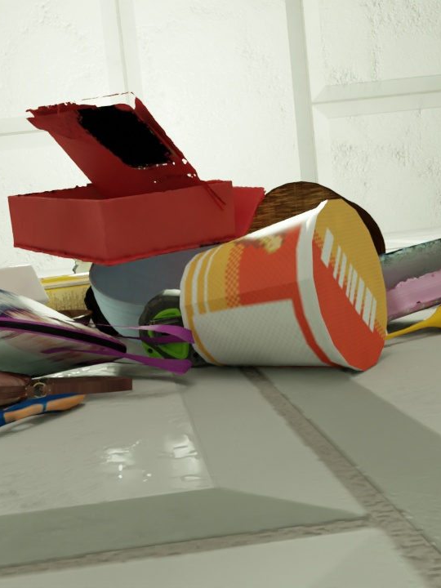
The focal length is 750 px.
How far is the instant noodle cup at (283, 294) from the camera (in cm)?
57.4
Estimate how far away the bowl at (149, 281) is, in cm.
71.8
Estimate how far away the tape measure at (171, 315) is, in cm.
61.7
